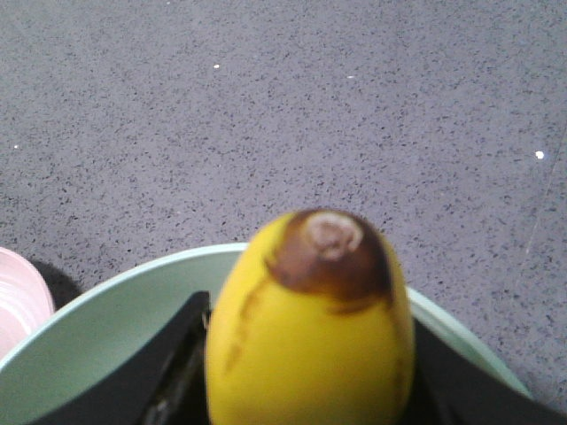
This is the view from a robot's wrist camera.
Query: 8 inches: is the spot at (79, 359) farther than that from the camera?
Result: no
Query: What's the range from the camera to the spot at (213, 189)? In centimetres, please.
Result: Around 31.9 centimetres.
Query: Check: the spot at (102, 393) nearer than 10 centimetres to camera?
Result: yes
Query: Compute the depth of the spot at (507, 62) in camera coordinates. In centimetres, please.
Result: Approximately 33.8 centimetres.
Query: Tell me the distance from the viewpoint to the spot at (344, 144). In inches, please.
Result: It's roughly 12.6 inches from the lens.
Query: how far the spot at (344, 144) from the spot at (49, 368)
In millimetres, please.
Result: Around 231 millimetres, point to point.
